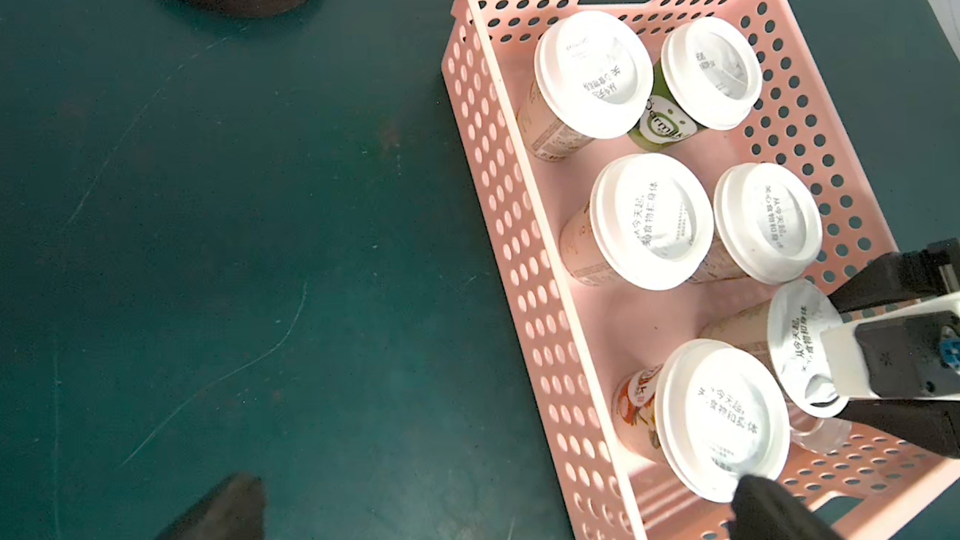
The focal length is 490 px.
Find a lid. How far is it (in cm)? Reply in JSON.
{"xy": [710, 67], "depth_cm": 31.7}
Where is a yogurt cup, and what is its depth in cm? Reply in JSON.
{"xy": [593, 80], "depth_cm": 28.2}
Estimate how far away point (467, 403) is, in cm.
27.8
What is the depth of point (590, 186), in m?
0.345
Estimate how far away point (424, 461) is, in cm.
26.2
